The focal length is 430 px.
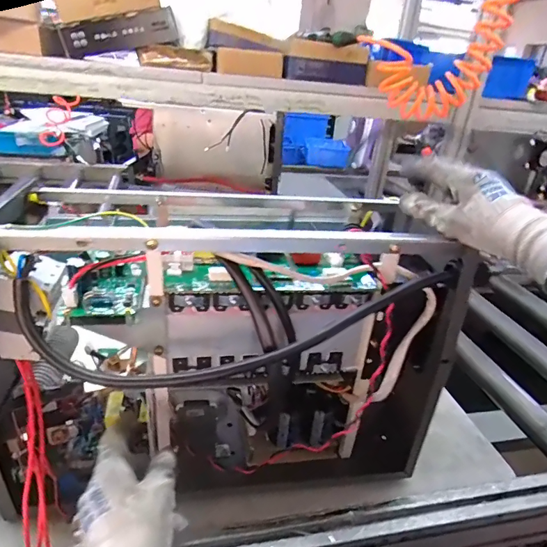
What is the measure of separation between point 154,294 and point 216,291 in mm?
55

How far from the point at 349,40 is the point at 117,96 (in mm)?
461

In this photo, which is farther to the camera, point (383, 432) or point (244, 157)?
point (244, 157)

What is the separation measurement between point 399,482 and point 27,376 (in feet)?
1.39

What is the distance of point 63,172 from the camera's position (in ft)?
5.93

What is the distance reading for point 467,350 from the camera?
808mm

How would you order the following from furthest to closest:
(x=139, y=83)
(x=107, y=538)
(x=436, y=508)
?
(x=139, y=83)
(x=436, y=508)
(x=107, y=538)

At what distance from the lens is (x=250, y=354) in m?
0.43

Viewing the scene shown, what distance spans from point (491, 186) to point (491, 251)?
0.201 ft

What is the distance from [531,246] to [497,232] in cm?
2.8

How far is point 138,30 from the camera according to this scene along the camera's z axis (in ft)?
2.68

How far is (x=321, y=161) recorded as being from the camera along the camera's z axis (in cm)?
207.4

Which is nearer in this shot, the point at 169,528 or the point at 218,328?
the point at 169,528

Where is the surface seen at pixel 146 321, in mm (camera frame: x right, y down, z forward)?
(-119, 45, 400)

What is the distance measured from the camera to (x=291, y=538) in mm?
426

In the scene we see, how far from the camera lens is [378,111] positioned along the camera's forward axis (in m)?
0.92

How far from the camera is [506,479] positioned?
20.56 inches

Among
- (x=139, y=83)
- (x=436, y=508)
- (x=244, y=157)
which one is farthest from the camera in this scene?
(x=244, y=157)

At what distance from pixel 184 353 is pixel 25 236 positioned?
17.4 centimetres

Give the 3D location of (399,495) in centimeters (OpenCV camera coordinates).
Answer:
(14.8, 26.2, 48.8)

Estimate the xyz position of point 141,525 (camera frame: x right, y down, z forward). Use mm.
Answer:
(-95, 183, 301)

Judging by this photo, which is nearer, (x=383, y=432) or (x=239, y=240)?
(x=239, y=240)

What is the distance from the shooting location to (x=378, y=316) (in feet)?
1.41
